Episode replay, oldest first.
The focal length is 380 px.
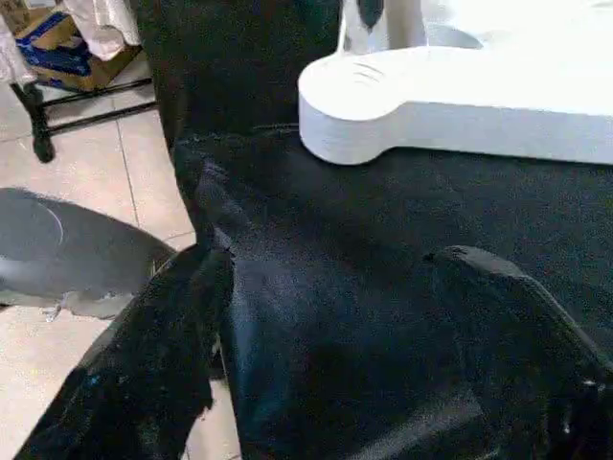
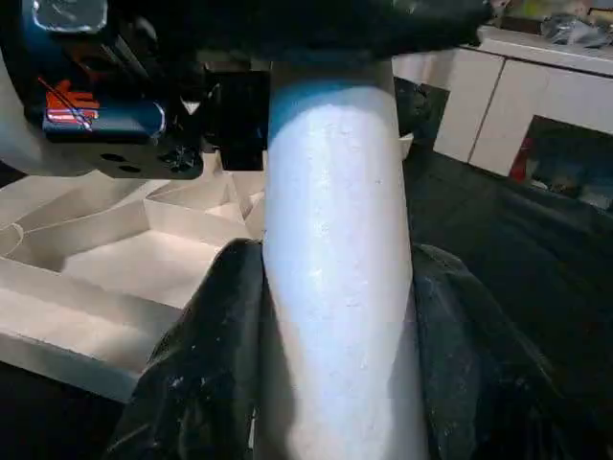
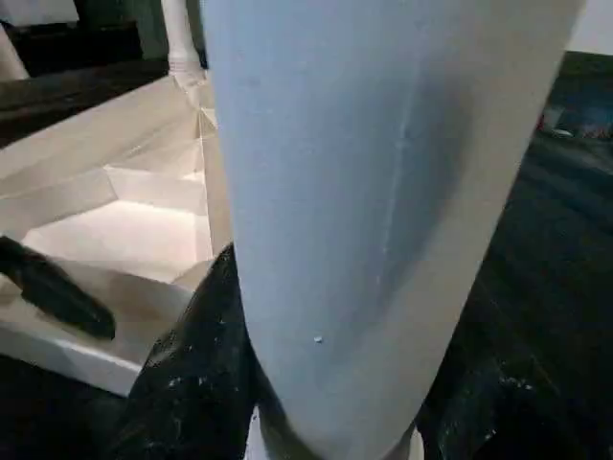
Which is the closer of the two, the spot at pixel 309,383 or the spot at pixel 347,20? Of the spot at pixel 309,383 and the spot at pixel 347,20, nearest the camera position is the spot at pixel 347,20.
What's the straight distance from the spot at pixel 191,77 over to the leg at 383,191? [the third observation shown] A string stretched from the spot at pixel 191,77 to the leg at 383,191 would measure 61.1 centimeters.
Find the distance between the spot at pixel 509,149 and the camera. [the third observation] The estimated depth of the spot at pixel 509,149 from the camera is 4.8 centimeters.
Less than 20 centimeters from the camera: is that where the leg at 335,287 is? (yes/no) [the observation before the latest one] yes
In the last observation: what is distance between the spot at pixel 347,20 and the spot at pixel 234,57 The segment joining the spot at pixel 347,20 and the spot at pixel 234,57 has a length of 1.4 centimeters.
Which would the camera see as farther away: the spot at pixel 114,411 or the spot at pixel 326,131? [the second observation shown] Seen from the camera, of the spot at pixel 114,411 and the spot at pixel 326,131 the further one is the spot at pixel 114,411.
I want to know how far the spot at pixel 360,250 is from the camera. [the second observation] Looking through the camera, the spot at pixel 360,250 is about 9.5 centimeters away.
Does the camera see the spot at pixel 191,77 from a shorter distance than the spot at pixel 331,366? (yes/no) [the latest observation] no
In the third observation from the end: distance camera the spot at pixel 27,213 From where the picture was taken, the spot at pixel 27,213 is about 26.8 centimeters away.
